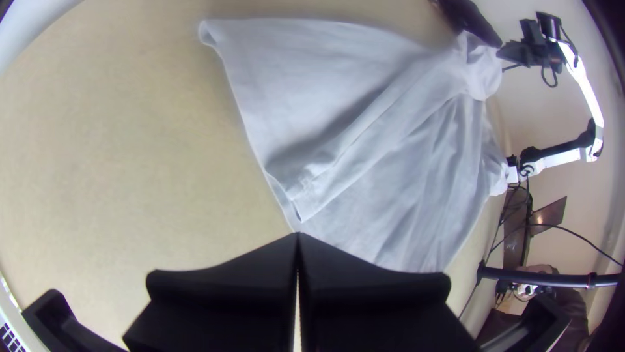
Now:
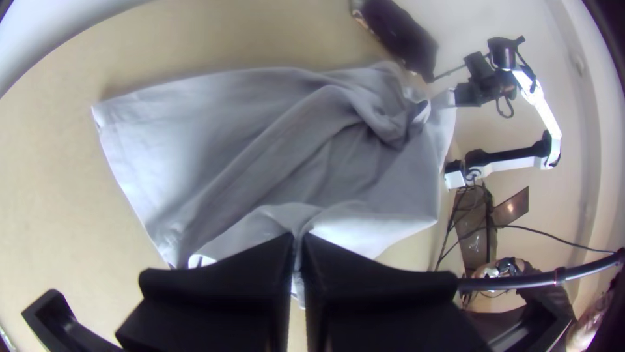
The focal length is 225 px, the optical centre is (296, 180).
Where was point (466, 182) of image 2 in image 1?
[520, 177]
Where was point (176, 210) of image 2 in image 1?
[308, 151]
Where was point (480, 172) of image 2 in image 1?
[532, 168]
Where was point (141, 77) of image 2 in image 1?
[257, 9]
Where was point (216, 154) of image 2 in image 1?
[347, 100]
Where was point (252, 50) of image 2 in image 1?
[361, 11]
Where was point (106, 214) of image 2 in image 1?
[210, 149]
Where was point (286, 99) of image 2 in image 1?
[400, 63]
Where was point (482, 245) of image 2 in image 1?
[518, 248]
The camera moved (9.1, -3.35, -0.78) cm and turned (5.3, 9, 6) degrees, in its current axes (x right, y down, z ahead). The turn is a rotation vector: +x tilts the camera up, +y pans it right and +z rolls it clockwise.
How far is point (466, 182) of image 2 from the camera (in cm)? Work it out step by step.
Match in image 1: (520, 177)
Lens distortion: too large to triangulate
Estimated depth ≈ 53.4 cm
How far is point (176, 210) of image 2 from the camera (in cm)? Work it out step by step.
Match in image 1: (308, 151)
Lens distortion: too large to triangulate
Estimated depth ≈ 19.0 cm
